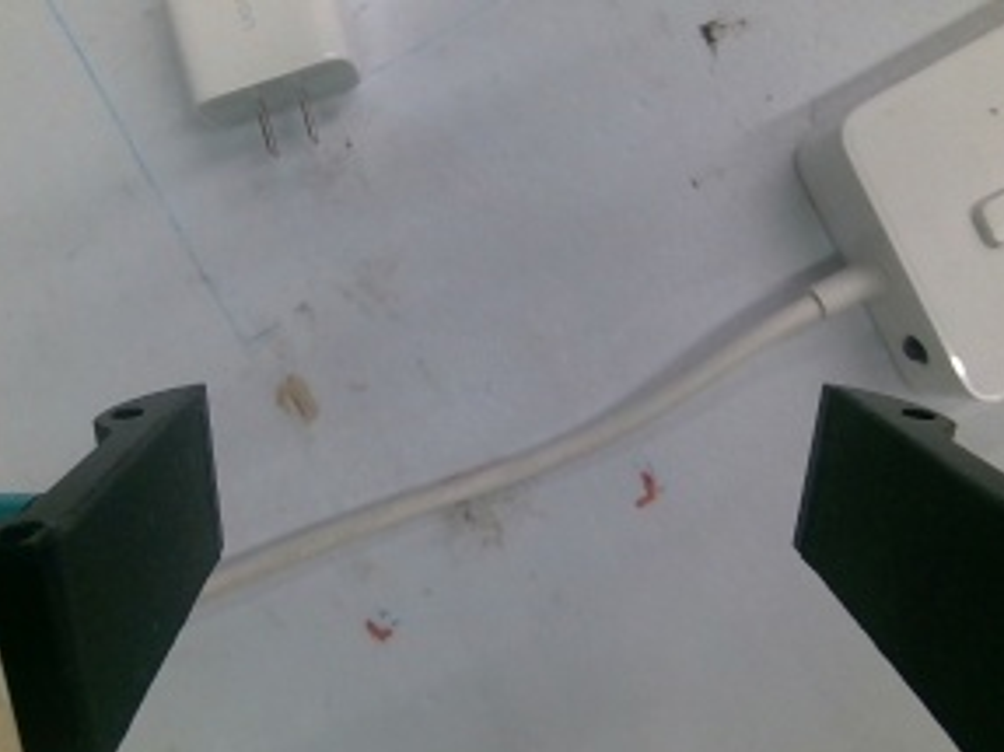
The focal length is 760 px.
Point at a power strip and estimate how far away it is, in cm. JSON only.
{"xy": [995, 180], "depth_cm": 19.1}
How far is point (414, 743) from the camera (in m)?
0.249
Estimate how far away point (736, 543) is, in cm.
23.4
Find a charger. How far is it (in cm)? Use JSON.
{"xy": [267, 57], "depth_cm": 20.3}
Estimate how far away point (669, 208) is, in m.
0.226
